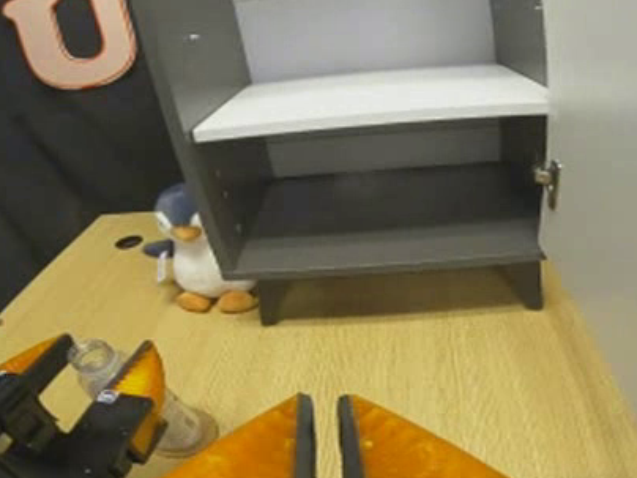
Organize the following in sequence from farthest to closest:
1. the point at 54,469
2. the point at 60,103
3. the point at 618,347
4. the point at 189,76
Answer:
the point at 60,103 > the point at 189,76 > the point at 618,347 > the point at 54,469

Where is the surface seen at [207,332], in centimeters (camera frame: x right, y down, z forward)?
(-17.4, 16.7, 76.4)

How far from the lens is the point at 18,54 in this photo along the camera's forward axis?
91.5 cm

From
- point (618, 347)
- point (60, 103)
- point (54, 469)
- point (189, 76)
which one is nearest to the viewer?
point (54, 469)

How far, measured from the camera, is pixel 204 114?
602mm

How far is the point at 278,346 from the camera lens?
0.71 metres

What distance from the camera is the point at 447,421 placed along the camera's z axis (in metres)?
0.53

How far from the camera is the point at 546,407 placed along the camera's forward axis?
1.699 feet

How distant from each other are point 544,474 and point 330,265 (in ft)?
1.32

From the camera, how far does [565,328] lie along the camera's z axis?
2.045 feet

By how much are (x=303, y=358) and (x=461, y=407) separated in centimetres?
23.0

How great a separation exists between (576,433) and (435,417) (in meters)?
0.17

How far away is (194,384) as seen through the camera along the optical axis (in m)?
0.66

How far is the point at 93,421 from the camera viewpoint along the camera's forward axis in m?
0.34

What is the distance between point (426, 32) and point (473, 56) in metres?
0.10

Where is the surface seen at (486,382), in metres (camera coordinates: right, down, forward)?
(0.207, 0.203, 0.575)

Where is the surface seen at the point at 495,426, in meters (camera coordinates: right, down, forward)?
(0.200, 0.244, 0.510)

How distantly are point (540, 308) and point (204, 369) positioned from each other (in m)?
0.49

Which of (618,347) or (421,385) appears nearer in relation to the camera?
(618,347)

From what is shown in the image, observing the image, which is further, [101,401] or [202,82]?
[202,82]

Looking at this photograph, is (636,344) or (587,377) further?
(587,377)

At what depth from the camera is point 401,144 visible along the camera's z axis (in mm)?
908

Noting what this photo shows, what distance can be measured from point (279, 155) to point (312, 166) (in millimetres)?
68
